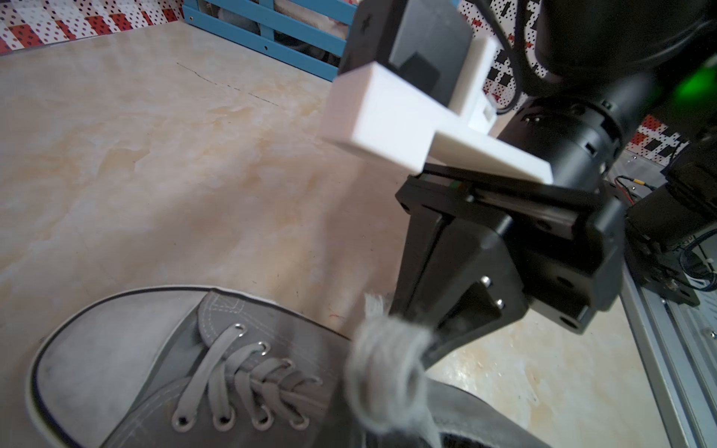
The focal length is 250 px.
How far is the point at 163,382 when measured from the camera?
0.369 ft

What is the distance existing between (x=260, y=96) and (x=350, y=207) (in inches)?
8.04

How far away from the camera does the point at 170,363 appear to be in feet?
0.38

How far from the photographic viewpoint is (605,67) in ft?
0.36

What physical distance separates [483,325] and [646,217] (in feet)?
1.24

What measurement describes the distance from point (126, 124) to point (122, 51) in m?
0.15

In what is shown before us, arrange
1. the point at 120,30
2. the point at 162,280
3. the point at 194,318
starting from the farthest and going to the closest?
the point at 120,30
the point at 162,280
the point at 194,318

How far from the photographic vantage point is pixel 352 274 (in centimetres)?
21.3

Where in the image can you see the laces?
(384, 373)

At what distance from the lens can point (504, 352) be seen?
207mm

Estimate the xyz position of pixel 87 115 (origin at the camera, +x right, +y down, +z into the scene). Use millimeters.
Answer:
(-269, -96, 245)

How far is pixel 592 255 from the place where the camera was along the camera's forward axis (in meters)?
0.09

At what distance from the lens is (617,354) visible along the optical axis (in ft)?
0.76

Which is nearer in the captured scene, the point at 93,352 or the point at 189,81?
the point at 93,352

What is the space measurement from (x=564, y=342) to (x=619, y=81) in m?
0.21

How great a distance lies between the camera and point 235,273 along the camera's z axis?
190mm

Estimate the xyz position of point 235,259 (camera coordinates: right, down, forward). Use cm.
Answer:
(-9.9, 2.8, 19.6)

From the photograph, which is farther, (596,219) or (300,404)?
(300,404)
